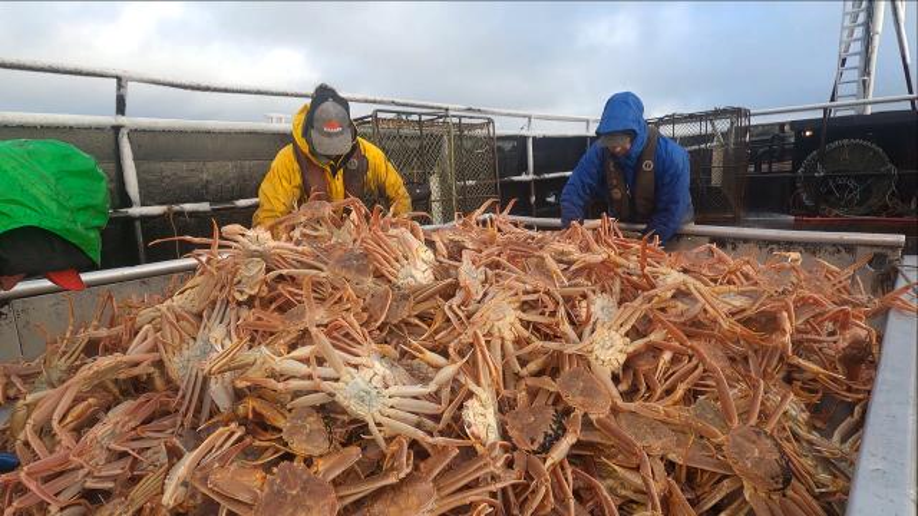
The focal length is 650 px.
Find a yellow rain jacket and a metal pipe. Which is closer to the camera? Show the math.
Yellow rain jacket: at (291, 178), depth ≈ 304.3 cm
Metal pipe: at (749, 232), depth ≈ 273.7 cm
Compare the depths: 273.7 < 304.3
Closer to the camera: metal pipe
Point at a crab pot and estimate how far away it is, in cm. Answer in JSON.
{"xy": [713, 159], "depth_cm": 474.1}
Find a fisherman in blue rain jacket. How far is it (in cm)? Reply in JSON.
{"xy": [631, 172], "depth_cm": 334.0}
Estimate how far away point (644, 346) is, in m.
1.71
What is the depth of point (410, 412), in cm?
153.0
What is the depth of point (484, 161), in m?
4.76
